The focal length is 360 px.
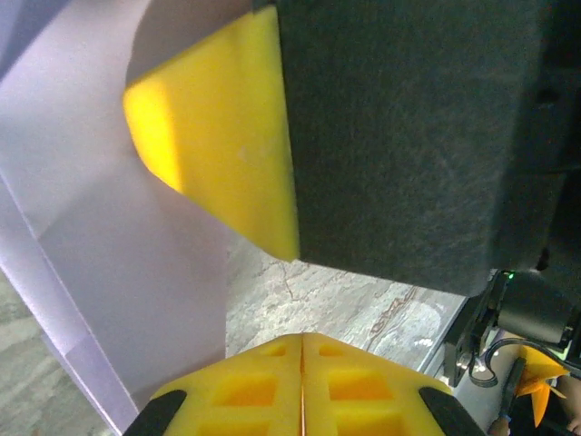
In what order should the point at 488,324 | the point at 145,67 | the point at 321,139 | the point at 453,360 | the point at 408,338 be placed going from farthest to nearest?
the point at 488,324
the point at 453,360
the point at 408,338
the point at 145,67
the point at 321,139

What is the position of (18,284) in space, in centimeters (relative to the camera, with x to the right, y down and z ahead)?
(-5.0, 1.2, 6.4)

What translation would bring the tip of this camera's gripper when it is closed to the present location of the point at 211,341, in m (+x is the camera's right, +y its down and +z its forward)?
(-0.025, 0.000, 0.008)

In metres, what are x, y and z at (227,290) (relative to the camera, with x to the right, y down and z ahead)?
(-0.019, 0.020, 0.101)

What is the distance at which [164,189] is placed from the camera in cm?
8.0

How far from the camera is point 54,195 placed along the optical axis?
0.212ft

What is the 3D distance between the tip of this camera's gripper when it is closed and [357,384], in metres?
0.02

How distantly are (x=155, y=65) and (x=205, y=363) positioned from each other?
79 millimetres

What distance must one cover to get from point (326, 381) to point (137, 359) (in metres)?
0.05

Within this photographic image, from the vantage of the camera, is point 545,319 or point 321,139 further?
point 545,319

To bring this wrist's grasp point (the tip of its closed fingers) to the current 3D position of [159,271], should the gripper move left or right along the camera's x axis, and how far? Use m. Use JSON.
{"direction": "left", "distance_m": 0.033}

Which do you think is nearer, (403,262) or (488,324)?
(403,262)

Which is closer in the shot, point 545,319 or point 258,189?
point 258,189

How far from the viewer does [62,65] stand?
0.199 feet

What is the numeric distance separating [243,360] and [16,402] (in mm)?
44

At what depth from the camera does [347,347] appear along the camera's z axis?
3.18 inches

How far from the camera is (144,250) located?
8.0 cm

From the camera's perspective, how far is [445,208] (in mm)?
48

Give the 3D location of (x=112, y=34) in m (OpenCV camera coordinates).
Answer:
(-0.034, -0.034, 0.065)

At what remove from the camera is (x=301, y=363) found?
0.07 m

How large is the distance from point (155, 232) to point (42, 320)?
0.088 ft

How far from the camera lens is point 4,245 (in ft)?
0.20

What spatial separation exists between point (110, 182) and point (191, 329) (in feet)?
0.15

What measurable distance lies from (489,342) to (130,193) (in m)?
0.36

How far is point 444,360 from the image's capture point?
29.7cm

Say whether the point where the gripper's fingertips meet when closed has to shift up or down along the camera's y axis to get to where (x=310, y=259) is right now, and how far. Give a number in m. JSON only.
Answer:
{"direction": "up", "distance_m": 0.029}

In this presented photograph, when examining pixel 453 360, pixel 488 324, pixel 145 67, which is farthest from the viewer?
pixel 488 324
